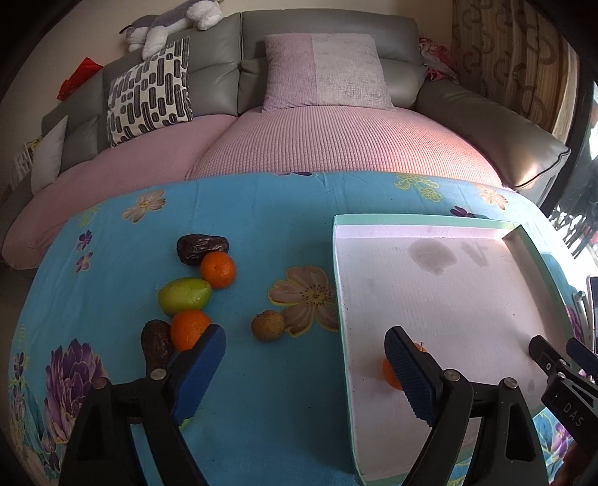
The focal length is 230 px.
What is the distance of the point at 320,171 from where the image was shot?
1.228ft

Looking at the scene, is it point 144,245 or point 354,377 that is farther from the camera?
point 144,245

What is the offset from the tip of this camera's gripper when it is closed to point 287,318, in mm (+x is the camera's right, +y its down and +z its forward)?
(-13, 13, 64)

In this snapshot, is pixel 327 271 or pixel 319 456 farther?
pixel 327 271

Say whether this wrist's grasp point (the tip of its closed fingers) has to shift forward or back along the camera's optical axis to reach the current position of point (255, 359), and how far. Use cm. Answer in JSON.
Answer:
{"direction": "forward", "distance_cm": 4.0}

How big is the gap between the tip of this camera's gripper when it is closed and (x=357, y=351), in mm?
69

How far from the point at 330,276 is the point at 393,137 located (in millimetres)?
379

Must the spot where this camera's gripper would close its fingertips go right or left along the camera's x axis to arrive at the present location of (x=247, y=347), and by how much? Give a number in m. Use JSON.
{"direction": "left", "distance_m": 0.045}

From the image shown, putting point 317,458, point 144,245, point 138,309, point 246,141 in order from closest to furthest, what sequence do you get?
point 317,458 < point 138,309 < point 144,245 < point 246,141

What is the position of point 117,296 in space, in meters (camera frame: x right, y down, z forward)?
(-0.220, 0.039, 0.204)

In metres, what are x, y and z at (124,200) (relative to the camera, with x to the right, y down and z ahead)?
(-0.331, -0.116, 0.318)

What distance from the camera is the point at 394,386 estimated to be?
138 millimetres

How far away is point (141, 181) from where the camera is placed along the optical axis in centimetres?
39.4

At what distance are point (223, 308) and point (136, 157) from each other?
57.6cm

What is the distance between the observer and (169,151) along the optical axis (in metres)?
0.466

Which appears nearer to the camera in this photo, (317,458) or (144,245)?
(317,458)

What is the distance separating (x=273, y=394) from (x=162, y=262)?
0.633ft

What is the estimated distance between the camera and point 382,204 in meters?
0.280

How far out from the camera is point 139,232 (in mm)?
266

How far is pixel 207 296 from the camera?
191mm

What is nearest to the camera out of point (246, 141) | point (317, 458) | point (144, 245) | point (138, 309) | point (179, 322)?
point (317, 458)

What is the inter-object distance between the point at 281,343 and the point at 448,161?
1.572ft

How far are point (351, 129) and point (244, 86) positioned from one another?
0.567 meters

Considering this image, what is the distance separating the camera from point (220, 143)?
1.498 feet

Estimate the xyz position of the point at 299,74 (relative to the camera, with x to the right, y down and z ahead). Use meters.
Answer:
(-0.012, -0.567, 0.518)

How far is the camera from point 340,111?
0.514 m

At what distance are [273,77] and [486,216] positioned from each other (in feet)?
2.276
